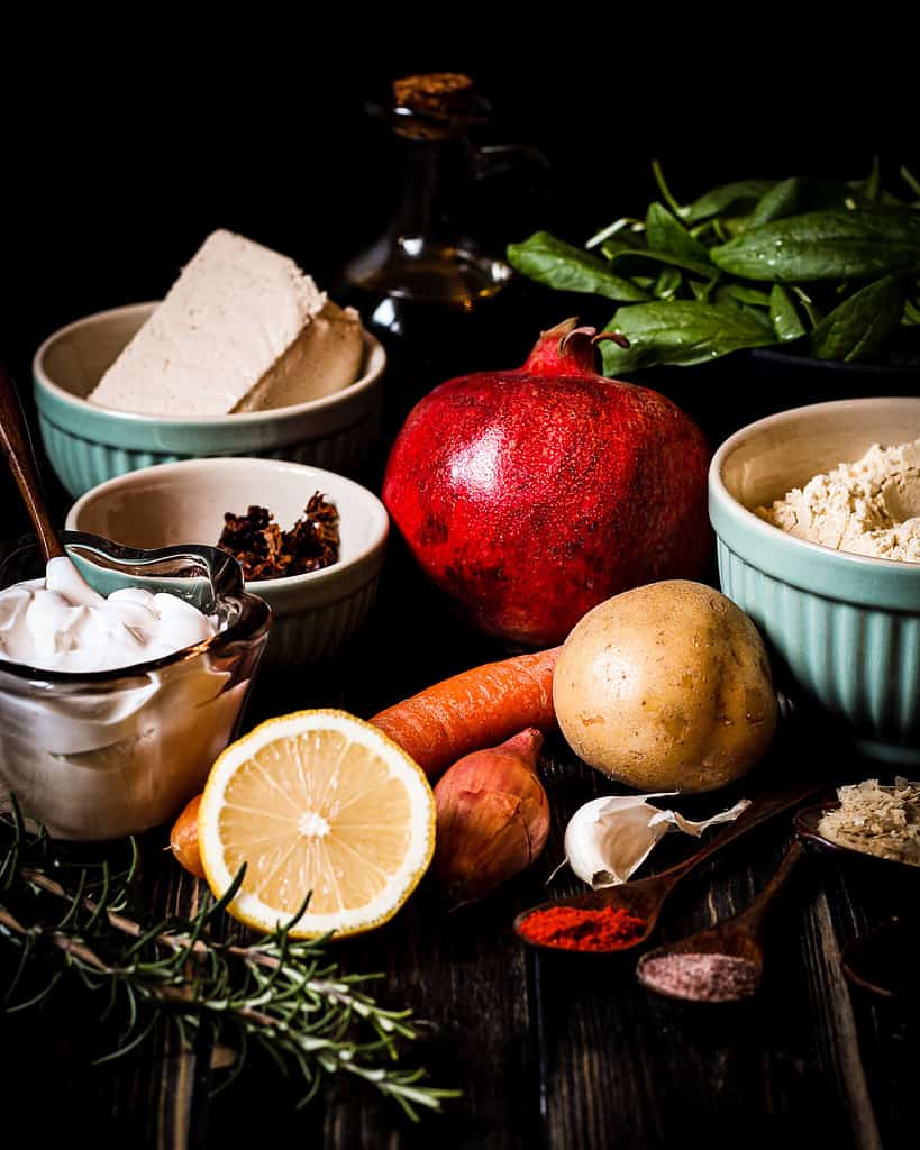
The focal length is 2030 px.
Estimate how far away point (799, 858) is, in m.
0.54
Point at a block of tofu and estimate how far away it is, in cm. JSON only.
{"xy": [236, 339], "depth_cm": 68.3}
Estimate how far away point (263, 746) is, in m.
0.52
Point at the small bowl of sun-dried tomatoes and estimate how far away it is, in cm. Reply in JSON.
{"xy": [264, 535], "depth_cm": 63.1}
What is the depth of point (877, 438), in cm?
63.1
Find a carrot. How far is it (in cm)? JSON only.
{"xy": [445, 723], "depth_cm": 59.1}
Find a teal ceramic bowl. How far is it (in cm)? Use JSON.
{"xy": [181, 438], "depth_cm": 66.1}
